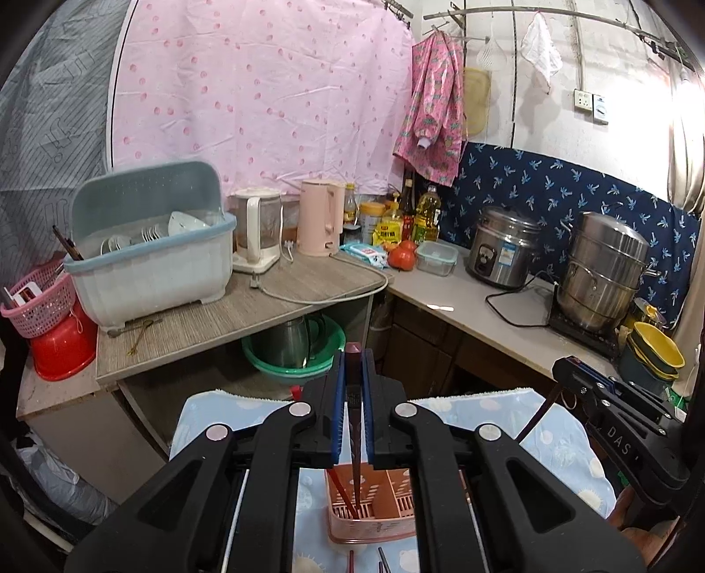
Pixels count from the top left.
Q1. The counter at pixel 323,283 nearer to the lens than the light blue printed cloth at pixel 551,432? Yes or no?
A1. No.

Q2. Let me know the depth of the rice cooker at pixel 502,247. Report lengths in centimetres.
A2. 79.4 cm.

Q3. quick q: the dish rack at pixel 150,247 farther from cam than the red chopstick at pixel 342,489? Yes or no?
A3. Yes.

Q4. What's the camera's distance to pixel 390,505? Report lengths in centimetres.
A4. 20.6 cm.

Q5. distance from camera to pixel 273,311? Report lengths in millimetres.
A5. 574 mm.

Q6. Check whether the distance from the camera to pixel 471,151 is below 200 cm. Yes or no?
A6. Yes.

